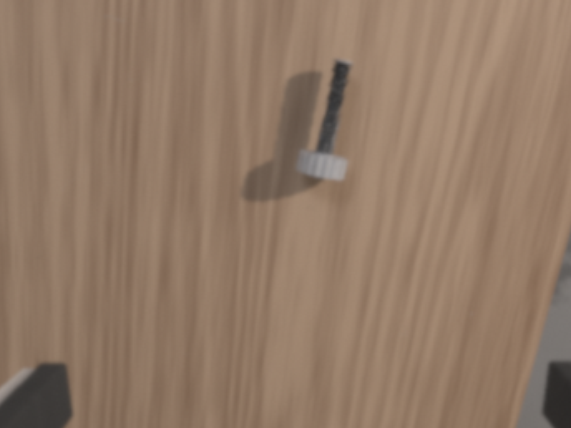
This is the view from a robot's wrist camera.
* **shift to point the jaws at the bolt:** 0.6 cm to the right / 4.0 cm up
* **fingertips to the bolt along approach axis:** 10.7 cm
